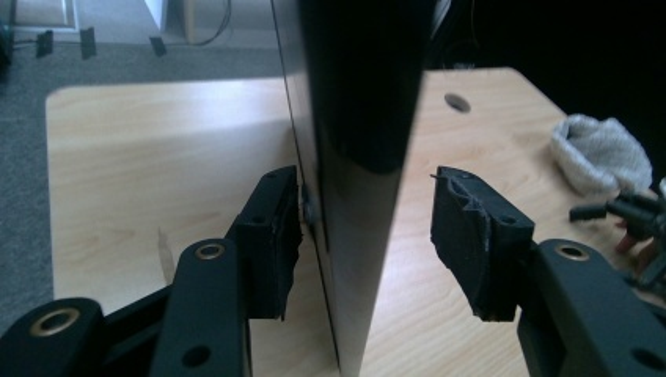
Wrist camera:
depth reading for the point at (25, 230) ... 0.87 metres
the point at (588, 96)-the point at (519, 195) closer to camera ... the point at (519, 195)
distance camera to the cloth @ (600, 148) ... 0.48 metres
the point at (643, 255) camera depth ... 0.42 metres
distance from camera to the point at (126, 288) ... 0.26 metres
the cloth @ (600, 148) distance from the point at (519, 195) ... 0.15 metres
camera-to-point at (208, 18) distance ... 1.54 metres
